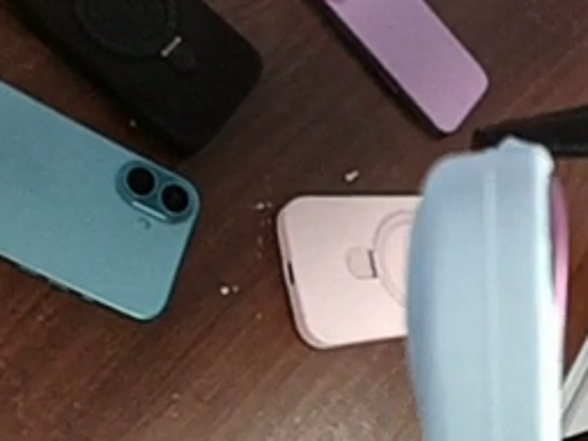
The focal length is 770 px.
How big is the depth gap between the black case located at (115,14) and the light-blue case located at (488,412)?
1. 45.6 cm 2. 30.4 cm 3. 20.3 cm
2.
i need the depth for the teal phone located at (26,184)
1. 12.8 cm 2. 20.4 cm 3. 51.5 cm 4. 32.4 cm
4.
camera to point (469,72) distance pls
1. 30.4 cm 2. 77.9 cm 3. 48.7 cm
3.
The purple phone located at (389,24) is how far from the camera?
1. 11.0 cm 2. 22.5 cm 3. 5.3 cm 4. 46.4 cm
4.
